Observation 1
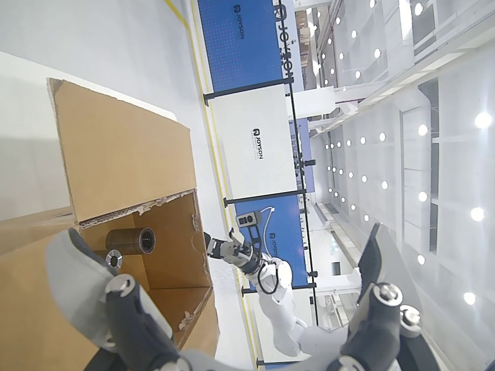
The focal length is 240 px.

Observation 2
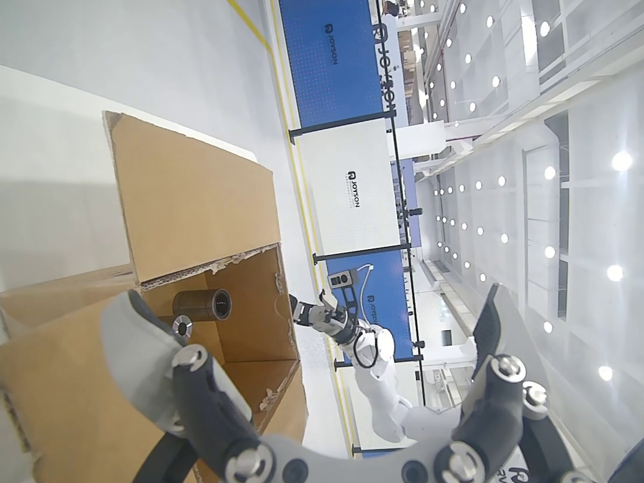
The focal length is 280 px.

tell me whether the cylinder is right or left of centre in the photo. Left
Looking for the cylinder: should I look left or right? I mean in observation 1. Left
